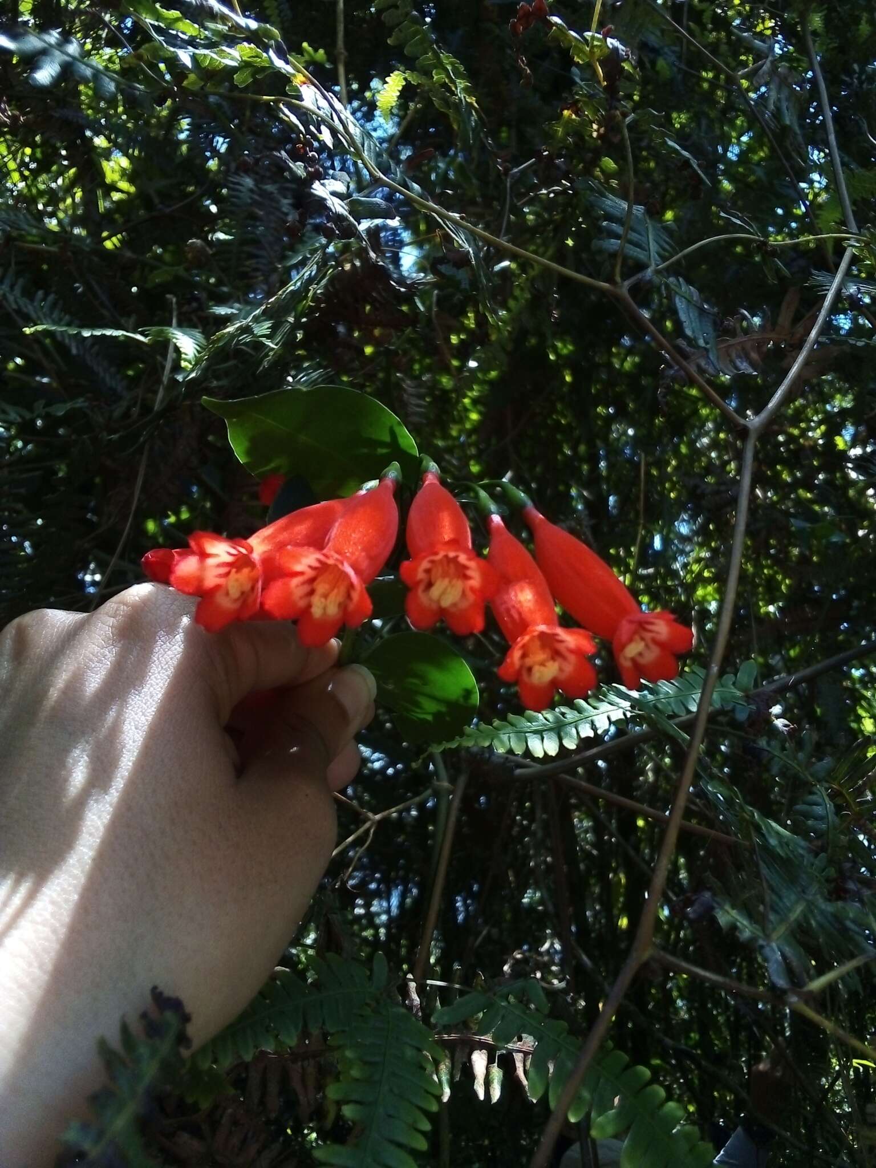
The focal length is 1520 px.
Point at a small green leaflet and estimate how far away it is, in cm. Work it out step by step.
Location: (317, 437)
Edges: (205, 404), (417, 453)
Apparent size = √((417 − 205)² + (453 − 404)²) = 218 px
Physical size ≈ 7.6 cm
Distance from the camera = focal length × physical size / apparent size = 1520 × 7.6 / 218 = 53.0 cm
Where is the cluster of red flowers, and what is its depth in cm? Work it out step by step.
Location: (437, 585)
Edges: (147, 552), (689, 632)
Apparent size = √((689 − 147)² + (632 − 552)²) = 548 px
Physical size ≈ 18.0 cm
Distance from the camera = focal length × physical size / apparent size = 1520 × 18.0 / 548 = 49.9 cm
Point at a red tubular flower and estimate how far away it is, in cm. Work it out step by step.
Location: (535, 627)
Edges: (491, 515), (566, 695)
Apparent size = √((566 − 491)² + (695 − 515)²) = 195 px
Physical size ≈ 6.5 cm
Distance from the camera = focal length × physical size / apparent size = 1520 × 6.5 / 195 = 50.7 cm
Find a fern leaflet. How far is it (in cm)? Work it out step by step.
Location: (599, 715)
Edges: (431, 747), (749, 680)
Apparent size = √((749 − 431)² + (747 − 680)²) = 325 px
Physical size ≈ 11.6 cm
Distance from the camera = focal length × physical size / apparent size = 1520 × 11.6 / 325 = 54.3 cm
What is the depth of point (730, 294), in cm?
71.4
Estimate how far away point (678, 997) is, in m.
0.708
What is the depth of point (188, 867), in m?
0.449
